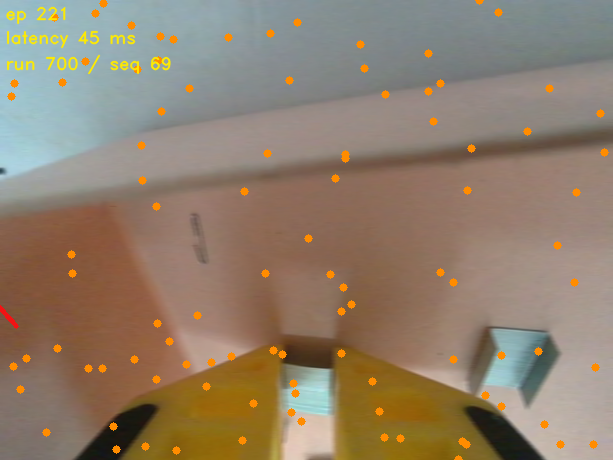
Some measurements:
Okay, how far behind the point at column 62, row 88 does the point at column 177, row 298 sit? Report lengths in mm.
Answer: 23
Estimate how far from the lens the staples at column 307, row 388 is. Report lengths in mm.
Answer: 92
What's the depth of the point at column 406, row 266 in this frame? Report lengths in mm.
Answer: 75
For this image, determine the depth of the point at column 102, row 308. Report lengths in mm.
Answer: 73
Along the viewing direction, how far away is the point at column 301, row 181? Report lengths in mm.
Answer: 68
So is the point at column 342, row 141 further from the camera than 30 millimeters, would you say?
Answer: yes
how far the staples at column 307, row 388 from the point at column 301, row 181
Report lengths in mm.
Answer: 53
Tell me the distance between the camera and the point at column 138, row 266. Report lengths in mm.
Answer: 82
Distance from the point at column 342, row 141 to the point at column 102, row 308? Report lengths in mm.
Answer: 55
